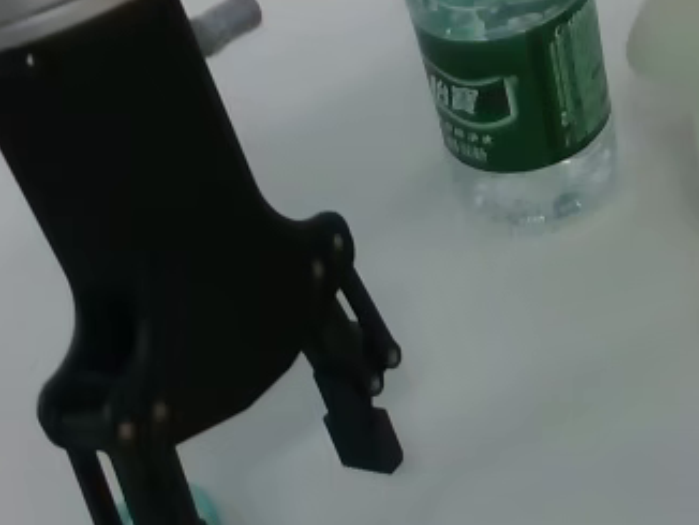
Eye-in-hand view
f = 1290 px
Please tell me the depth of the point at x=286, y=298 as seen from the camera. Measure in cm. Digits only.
31.6
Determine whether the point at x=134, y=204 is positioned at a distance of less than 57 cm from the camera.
yes
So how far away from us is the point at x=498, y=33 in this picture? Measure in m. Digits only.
0.398
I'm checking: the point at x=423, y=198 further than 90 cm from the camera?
no
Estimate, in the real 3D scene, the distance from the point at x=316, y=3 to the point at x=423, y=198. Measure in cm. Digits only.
15.3
